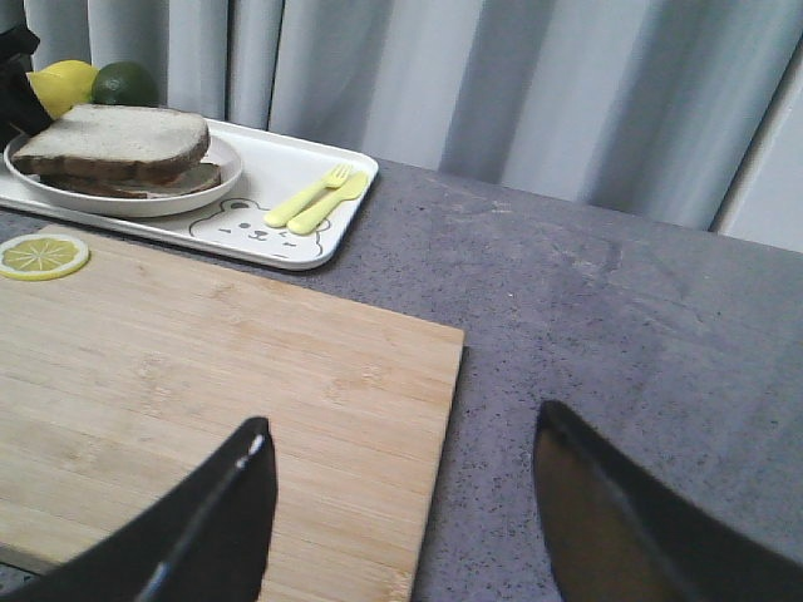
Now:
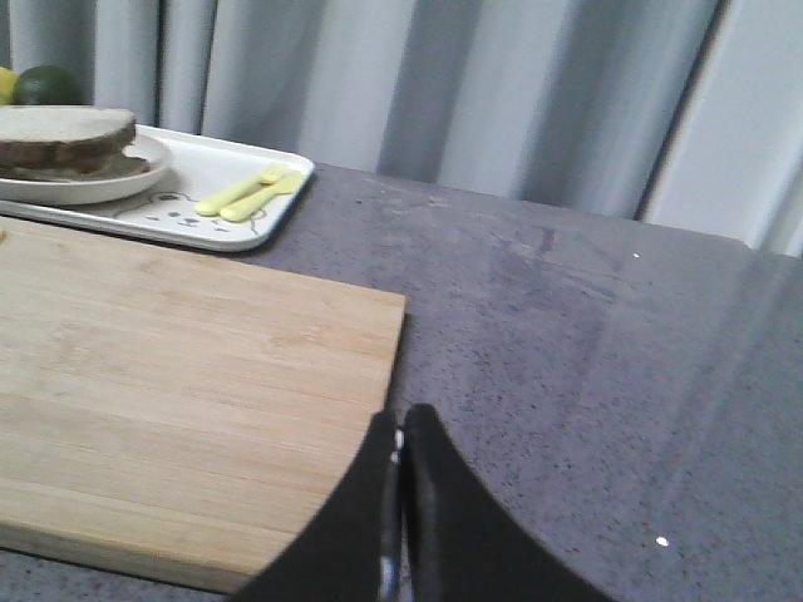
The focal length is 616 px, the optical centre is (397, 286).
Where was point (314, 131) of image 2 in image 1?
[378, 126]
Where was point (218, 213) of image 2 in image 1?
[286, 225]
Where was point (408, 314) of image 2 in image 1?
[466, 347]
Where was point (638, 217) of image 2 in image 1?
[713, 227]
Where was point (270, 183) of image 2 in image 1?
[335, 187]
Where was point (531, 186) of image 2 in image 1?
[601, 188]
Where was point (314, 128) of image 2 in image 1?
[380, 122]
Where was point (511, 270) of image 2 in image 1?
[573, 294]
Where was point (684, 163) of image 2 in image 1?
[766, 177]
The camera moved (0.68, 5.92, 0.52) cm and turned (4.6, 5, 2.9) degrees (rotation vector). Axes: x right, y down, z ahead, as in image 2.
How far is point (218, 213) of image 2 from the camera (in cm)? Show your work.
Match in image 1: (286, 225)
Lens distortion: small
With the camera's turn undone = (286, 225) rotated by (-4.6, -5, -2.9) degrees = (228, 281)
Parallax in y = 281 - 213 = 68 px
Pixels from centre = 281 - 286 = -5 px
Depth = (focal length * move down - pixels from centre * move ahead) / parallax = (616 * 5.92 - (-5) * 0.52) / 68 = (3646.72 - (-2.6)) / 68 = 3649.32 / 68 = 53.7 cm
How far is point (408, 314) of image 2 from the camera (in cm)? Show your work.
Match in image 1: (466, 347)
Lens distortion: small
With the camera's turn undone = (466, 347) rotated by (-4.6, -5, -2.9) degrees = (417, 395)
Parallax in y = 395 - 314 = 81 px
Pixels from centre = 395 - 286 = 109 px
Depth = (focal length * move down - pixels from centre * move ahead) / parallax = (616 * 5.92 - 109 * 0.52) / 81 = (3646.72 - 56.68) / 81 = 3590.04 / 81 = 44.3 cm
